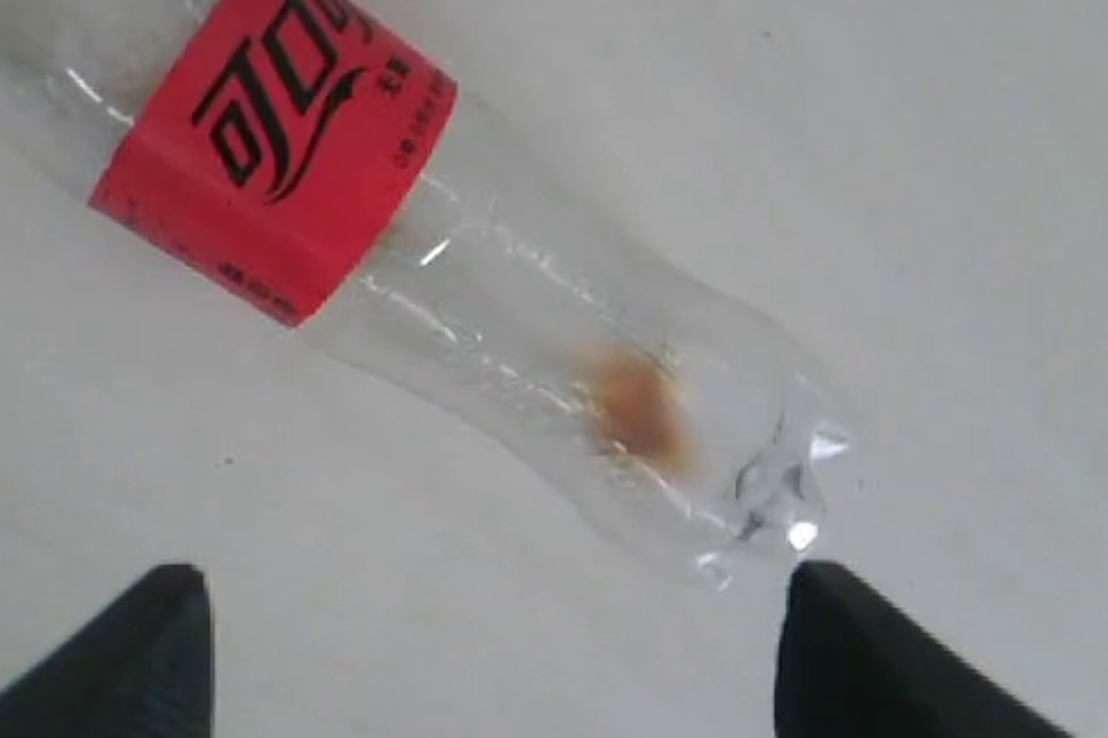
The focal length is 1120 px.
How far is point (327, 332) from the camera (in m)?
0.26
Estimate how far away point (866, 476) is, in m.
0.31
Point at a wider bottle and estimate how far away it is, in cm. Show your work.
Location: (197, 85)
Edge pixels: (229, 286), (405, 46)
Apparent size = √((405 - 229)² + (286 - 46)²) = 298 px
Actual size ≈ 5.5 cm
Depth = focal length × actual size / apparent size = 1120 × 5.5 / 298 = 20.7 cm
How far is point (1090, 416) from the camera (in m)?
0.33
